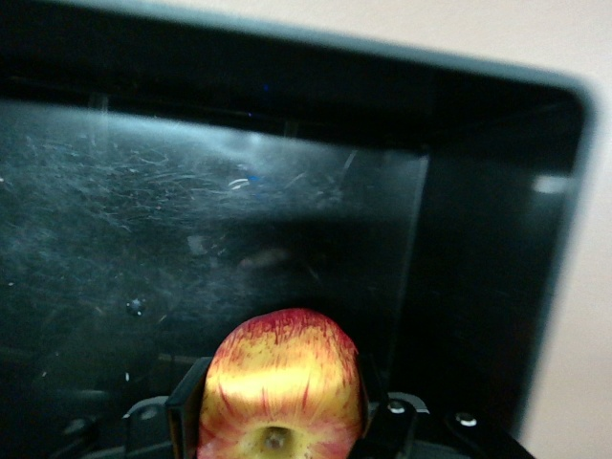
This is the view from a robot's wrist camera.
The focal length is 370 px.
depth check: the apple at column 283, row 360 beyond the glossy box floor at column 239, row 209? Nope
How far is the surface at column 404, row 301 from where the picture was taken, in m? That's 0.217 metres.
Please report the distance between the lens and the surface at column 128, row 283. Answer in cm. It's roughly 19.9 centimetres from the lens.
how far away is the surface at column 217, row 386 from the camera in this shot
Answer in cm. Close to 12.7 centimetres.
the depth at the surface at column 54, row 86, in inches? 6.9 inches, roughly.
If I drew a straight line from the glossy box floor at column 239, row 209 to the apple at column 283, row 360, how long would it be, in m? Estimated: 0.092 metres.
